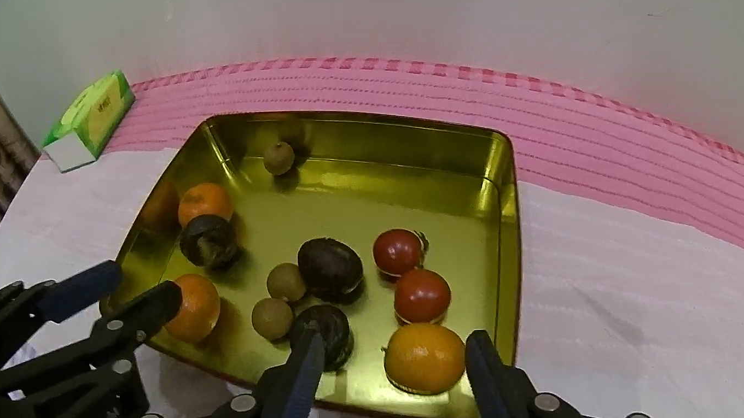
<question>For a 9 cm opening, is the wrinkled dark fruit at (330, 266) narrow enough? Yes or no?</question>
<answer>Yes</answer>
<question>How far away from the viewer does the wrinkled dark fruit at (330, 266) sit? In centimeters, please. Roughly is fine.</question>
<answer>18 cm</answer>
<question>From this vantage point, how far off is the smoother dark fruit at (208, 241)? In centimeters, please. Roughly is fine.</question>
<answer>19 cm</answer>
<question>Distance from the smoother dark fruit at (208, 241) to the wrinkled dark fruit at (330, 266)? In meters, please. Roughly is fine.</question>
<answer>0.08 m</answer>
